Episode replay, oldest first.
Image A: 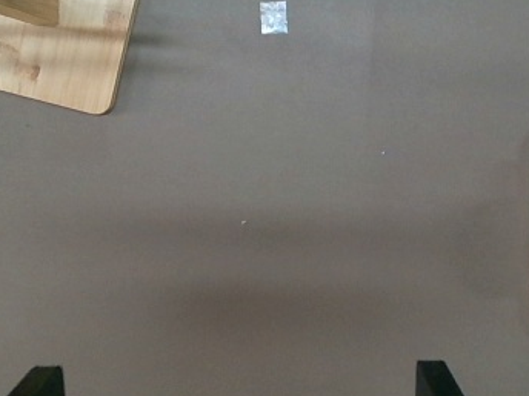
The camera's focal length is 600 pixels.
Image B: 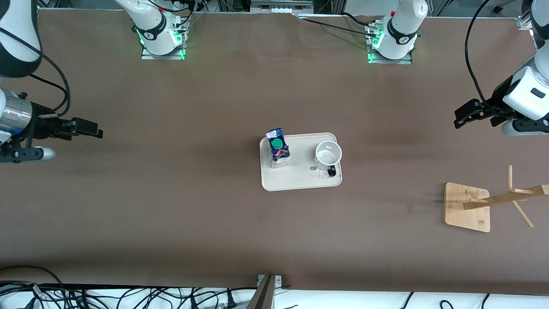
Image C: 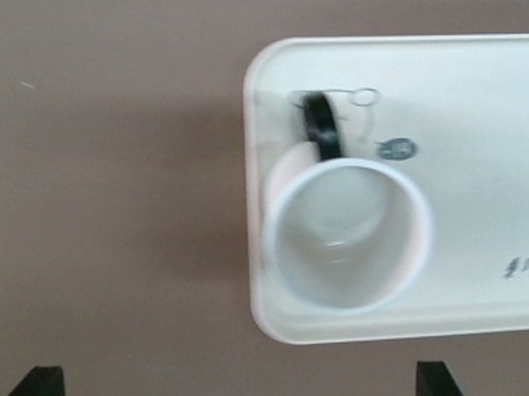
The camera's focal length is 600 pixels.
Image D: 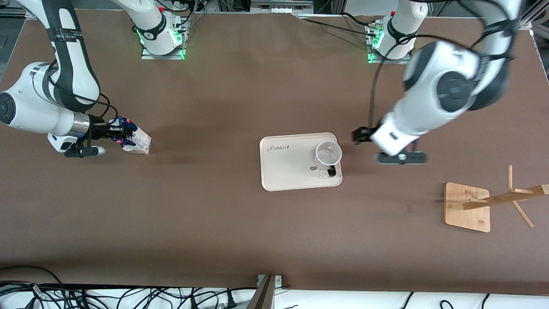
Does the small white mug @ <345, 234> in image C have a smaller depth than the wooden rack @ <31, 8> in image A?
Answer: Yes.
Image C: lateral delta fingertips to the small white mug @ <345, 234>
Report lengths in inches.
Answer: right: 2.1
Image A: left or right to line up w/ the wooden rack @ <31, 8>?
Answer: left
